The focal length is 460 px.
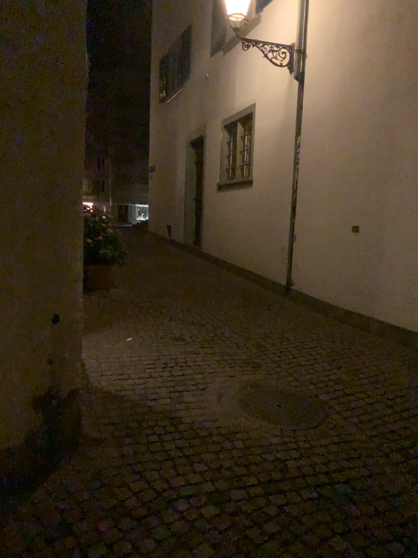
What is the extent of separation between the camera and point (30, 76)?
2.32 metres

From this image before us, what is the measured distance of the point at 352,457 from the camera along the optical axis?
298 centimetres

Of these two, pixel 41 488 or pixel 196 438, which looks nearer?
pixel 41 488

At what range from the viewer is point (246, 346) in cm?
497

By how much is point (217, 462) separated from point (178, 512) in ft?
1.71

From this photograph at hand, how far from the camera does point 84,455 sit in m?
2.78

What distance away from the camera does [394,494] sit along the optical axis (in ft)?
8.63

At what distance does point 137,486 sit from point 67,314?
1.02 meters

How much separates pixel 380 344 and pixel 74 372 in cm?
342

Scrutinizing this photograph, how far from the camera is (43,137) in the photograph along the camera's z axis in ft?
7.84

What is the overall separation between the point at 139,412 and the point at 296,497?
1313 mm

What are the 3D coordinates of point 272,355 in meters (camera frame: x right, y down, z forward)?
(0.66, 0.84, 4.76)

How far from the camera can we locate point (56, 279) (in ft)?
8.36

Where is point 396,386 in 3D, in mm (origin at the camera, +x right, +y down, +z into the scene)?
(1631, 978, 4020)

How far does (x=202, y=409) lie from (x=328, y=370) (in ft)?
4.84

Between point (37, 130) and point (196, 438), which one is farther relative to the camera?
point (196, 438)

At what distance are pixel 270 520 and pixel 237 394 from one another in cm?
154

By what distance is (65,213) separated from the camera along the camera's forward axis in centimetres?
252

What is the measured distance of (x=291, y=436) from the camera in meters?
3.22

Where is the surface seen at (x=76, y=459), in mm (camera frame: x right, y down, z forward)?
(-777, 1100, 2729)
